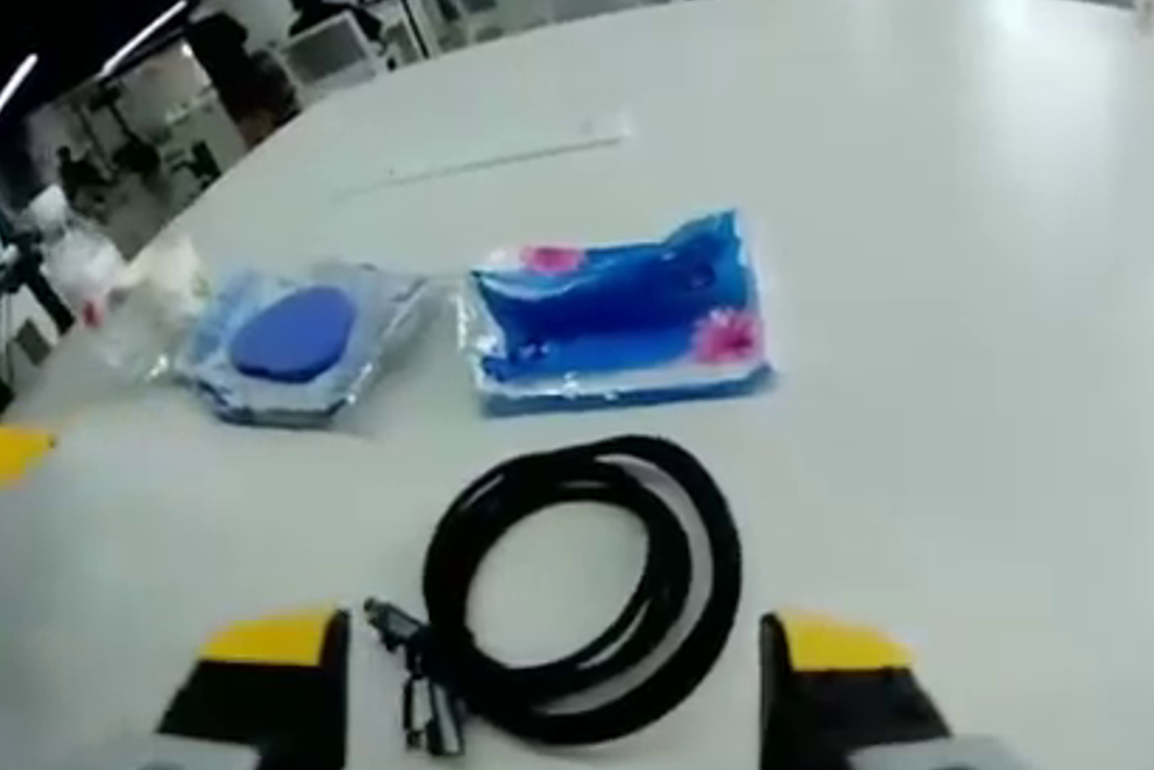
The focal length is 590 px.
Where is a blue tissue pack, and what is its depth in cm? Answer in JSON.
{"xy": [568, 328], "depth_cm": 27.5}
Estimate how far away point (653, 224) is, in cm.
34.1
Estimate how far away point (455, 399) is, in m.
0.279
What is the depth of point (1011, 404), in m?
0.178
